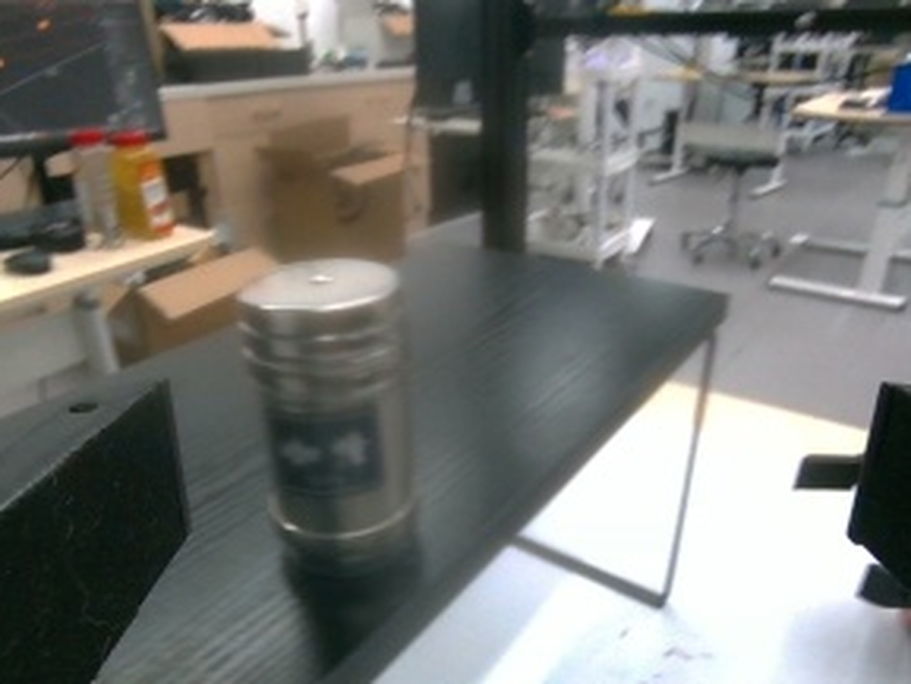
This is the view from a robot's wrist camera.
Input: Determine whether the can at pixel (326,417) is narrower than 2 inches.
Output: yes
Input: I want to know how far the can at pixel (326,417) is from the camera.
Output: About 0.166 metres from the camera.
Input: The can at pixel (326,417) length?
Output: Maybe 0.080 metres.
